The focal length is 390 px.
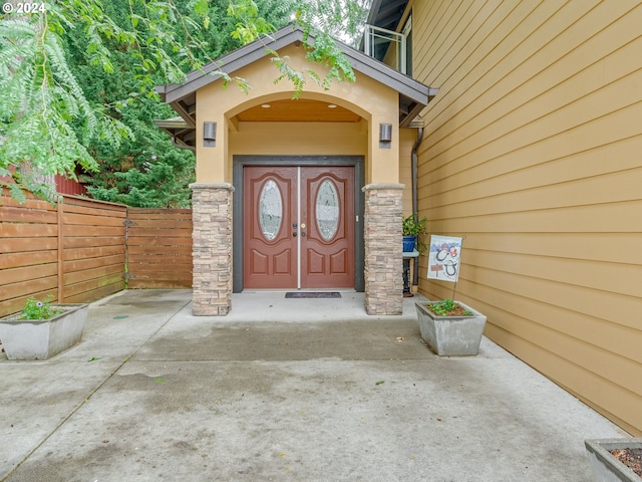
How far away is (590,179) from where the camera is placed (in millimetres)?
2412

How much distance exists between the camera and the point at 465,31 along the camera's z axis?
14.2 feet

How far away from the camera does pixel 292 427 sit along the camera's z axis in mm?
2143

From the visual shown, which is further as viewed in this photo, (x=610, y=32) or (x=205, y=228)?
(x=205, y=228)

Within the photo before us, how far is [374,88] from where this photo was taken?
184 inches

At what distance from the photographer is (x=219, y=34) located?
32.4 ft

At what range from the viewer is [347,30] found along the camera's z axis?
4301mm

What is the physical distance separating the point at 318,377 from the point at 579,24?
115 inches

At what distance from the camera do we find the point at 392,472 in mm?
1750

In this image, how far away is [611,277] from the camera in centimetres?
222

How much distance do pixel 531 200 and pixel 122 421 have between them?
316cm

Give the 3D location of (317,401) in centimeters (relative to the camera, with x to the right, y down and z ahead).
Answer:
(-2, 100, 246)

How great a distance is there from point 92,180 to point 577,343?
9.75 m

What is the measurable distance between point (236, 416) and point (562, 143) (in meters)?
2.75

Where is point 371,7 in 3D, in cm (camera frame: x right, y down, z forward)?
(86, -394, 663)

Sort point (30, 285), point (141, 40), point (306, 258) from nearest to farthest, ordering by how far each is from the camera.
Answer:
point (141, 40) → point (30, 285) → point (306, 258)

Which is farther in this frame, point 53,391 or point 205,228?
point 205,228

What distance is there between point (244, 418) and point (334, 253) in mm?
4353

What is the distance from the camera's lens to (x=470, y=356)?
3.27 metres

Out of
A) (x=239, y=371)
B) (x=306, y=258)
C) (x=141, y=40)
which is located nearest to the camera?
(x=239, y=371)

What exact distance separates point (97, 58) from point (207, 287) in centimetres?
251

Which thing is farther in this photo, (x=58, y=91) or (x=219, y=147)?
(x=219, y=147)

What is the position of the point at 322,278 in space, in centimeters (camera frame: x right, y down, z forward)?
(2, 62, 648)
